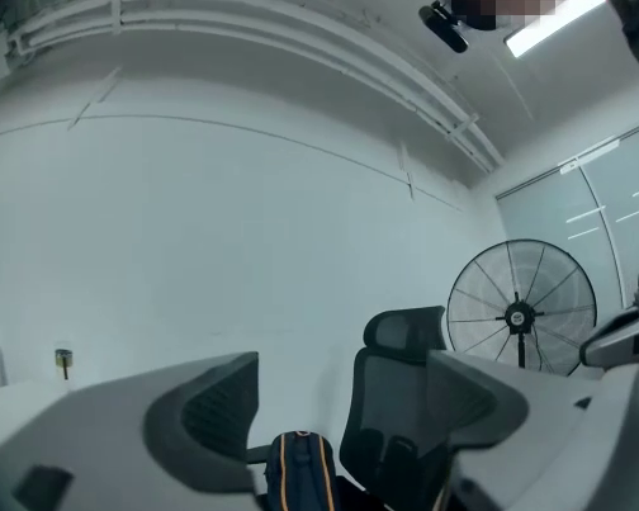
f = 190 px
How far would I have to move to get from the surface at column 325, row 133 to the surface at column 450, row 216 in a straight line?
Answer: around 4.6 ft
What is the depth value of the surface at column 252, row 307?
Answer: around 2.5 ft
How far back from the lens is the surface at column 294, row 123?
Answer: around 3.8 ft
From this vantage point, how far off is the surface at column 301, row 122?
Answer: around 3.8 ft
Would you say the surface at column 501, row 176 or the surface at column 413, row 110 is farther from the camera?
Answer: the surface at column 501, row 176
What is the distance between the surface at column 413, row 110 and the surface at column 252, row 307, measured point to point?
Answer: around 6.2 ft
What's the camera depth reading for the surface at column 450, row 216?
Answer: around 5.4 ft
